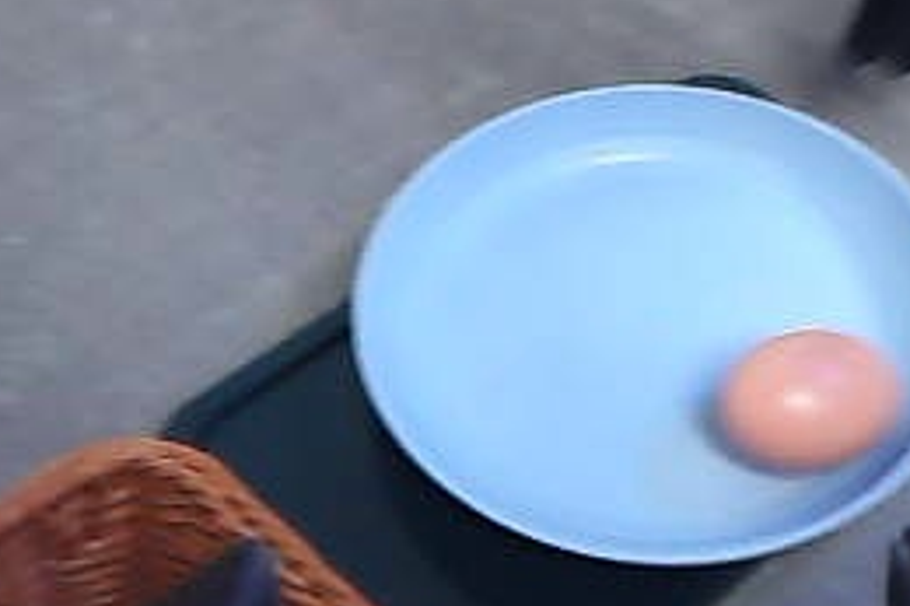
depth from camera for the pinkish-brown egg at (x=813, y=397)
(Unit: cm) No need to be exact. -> 50 cm from the camera.
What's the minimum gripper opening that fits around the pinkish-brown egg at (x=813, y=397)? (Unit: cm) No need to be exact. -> 6 cm wide.
